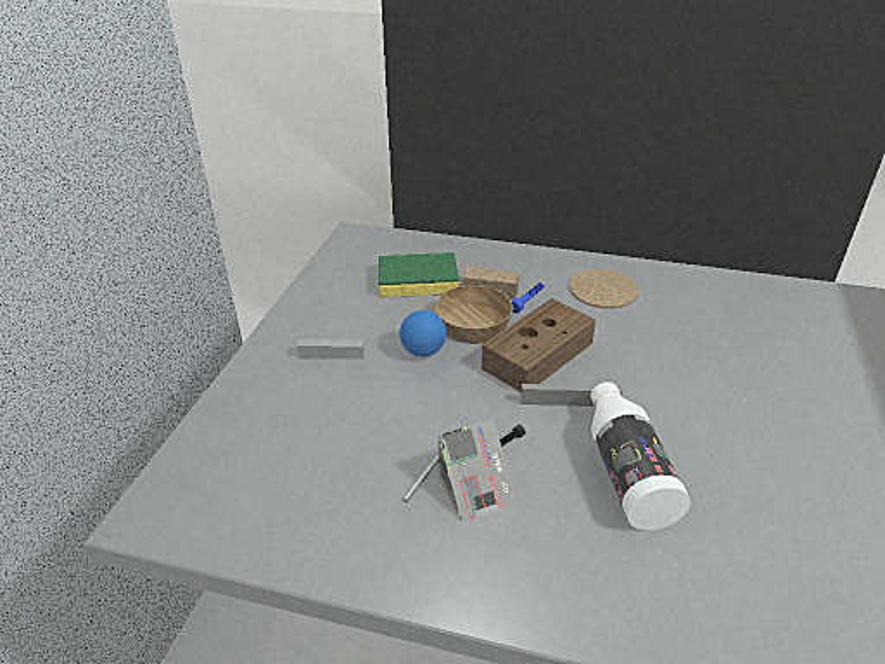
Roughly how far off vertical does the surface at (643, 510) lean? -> About 0 degrees
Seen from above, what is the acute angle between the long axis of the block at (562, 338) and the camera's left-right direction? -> About 46 degrees
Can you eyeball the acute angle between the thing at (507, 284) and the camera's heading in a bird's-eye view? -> About 76 degrees
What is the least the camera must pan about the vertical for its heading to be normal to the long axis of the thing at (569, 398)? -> About 2 degrees
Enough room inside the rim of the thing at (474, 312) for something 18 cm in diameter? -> No
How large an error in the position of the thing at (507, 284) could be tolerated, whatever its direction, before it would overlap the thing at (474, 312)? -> About 2 cm
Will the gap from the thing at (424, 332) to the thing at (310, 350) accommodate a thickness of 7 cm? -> No
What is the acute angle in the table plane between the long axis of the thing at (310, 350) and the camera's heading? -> About 88 degrees
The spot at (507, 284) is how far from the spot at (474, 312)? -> About 6 cm
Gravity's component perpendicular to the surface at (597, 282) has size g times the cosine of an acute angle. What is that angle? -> About 0 degrees
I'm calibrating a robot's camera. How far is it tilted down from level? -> About 37 degrees
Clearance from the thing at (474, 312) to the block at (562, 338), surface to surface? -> About 2 cm
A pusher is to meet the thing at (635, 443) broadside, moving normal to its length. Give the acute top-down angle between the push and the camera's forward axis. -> About 83 degrees
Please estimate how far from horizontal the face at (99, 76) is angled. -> About 90 degrees
